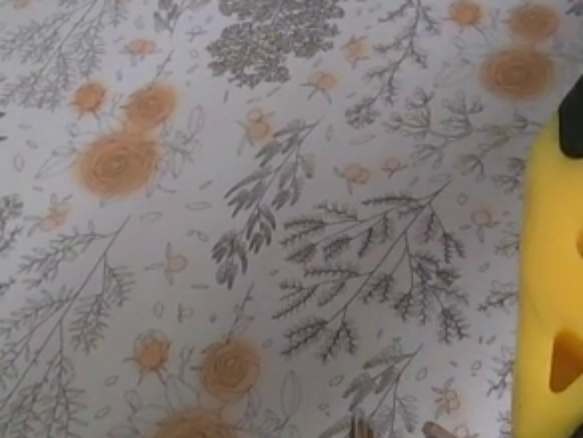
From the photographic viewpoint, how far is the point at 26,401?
35.2 centimetres

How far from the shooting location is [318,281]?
365 mm

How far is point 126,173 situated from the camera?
1.390 feet

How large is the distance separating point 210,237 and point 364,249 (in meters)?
0.08

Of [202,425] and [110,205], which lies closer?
[202,425]

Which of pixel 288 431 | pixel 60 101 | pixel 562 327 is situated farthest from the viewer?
pixel 60 101

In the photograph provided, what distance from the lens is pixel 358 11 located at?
46.9cm

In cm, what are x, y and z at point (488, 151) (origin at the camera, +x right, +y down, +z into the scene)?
(10.0, -3.4, 39.4)

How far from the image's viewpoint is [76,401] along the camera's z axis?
1.142ft

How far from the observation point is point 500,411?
0.31m

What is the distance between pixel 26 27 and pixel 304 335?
28.9 cm

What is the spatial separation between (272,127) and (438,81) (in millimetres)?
93

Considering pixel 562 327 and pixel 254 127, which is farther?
pixel 254 127

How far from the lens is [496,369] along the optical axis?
0.33m

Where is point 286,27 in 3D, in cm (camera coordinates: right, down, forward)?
(-0.2, -11.1, 47.1)

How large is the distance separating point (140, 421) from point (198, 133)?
16.5 centimetres

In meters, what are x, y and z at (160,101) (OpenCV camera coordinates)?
(-0.073, -0.065, 0.452)

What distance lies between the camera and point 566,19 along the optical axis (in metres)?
0.44

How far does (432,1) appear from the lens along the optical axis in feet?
1.53

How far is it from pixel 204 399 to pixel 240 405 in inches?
0.66

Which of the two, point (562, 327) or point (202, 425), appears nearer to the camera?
point (562, 327)

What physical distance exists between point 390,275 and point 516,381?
0.28 m

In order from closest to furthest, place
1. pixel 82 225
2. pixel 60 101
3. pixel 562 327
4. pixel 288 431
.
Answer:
pixel 562 327, pixel 288 431, pixel 82 225, pixel 60 101
